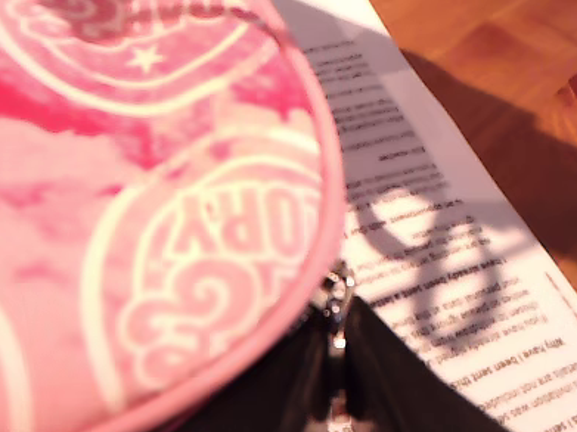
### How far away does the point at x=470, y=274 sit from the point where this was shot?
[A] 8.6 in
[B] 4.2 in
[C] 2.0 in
A

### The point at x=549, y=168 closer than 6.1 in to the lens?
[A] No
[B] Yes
A

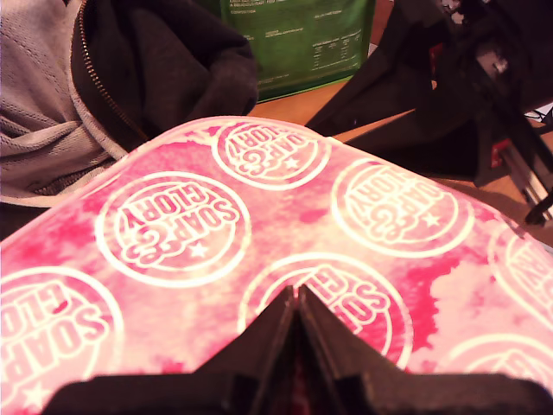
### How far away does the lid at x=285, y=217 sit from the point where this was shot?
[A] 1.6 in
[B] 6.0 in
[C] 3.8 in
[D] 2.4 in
B

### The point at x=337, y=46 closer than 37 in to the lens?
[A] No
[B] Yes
B

